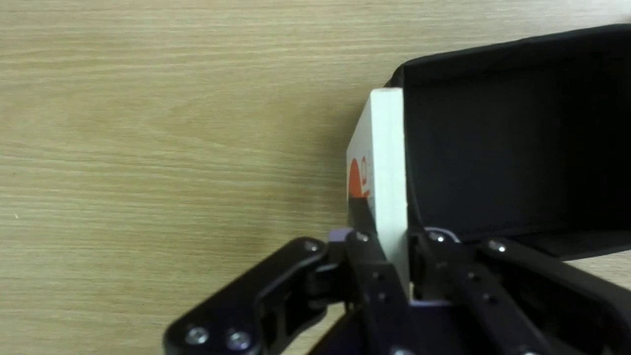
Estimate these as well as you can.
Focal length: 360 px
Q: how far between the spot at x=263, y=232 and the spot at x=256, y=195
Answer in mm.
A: 32 millimetres
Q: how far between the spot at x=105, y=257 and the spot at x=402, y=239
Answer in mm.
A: 269 millimetres
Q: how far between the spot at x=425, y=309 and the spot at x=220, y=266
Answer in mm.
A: 239 millimetres
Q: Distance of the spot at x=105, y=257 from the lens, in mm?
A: 305 millimetres
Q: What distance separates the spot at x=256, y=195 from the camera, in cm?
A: 30.2 centimetres
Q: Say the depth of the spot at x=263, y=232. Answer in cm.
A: 30.2 centimetres
